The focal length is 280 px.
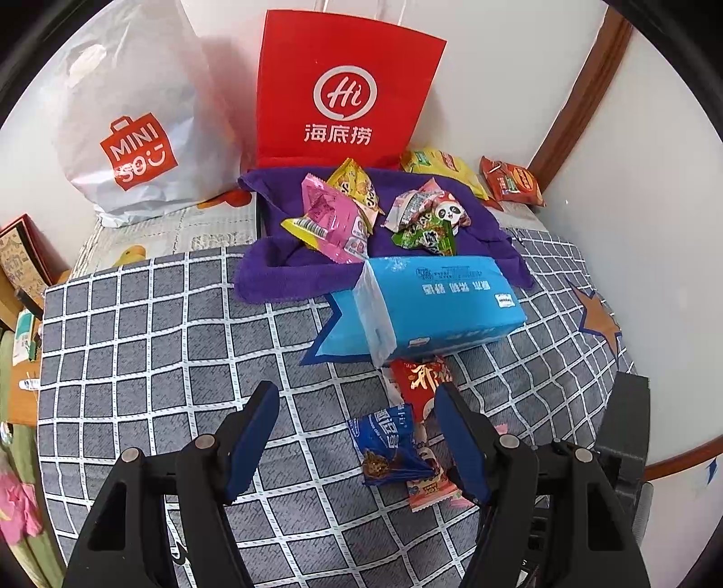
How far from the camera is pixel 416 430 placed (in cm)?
19.8

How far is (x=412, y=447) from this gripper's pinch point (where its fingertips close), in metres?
0.094

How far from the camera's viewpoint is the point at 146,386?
0.187 metres

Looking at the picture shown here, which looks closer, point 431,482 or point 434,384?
point 431,482

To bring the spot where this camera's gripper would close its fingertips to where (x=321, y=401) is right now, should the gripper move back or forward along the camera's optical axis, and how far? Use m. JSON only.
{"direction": "forward", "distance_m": 0.090}

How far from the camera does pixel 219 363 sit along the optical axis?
0.713ft

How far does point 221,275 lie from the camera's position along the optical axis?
259mm

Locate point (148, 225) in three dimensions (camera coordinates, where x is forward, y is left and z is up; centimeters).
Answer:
(29.0, 28.8, 12.3)

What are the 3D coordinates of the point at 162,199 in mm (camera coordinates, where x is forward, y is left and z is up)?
(284, 262, 155)

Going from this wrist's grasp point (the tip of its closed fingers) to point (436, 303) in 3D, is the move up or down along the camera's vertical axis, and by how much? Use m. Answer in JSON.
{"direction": "up", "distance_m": 0.044}

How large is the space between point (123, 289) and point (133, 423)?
144 millimetres

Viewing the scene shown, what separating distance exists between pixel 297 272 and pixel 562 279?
0.455 meters

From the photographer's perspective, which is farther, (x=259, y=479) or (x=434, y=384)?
(x=434, y=384)

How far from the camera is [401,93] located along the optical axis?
11.30 inches

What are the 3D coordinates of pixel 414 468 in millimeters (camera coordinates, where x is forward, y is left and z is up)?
(177, -42, -112)

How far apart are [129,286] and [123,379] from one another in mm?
103

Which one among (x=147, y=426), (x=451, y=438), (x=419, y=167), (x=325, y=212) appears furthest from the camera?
(x=419, y=167)

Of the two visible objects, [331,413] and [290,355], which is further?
[290,355]

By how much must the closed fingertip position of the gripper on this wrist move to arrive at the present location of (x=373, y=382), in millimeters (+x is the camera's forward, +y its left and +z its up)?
(108, -15, -25)

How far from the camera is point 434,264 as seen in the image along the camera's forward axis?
251mm

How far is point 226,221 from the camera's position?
315 millimetres

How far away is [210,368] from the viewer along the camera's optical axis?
0.695ft

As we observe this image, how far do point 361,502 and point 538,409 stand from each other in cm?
21.1

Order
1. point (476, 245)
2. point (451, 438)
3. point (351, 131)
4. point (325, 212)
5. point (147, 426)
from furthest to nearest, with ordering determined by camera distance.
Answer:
point (476, 245)
point (351, 131)
point (325, 212)
point (147, 426)
point (451, 438)

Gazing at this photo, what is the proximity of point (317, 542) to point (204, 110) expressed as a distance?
0.434 metres

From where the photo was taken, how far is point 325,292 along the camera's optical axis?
0.272 m

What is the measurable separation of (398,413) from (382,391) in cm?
4.2
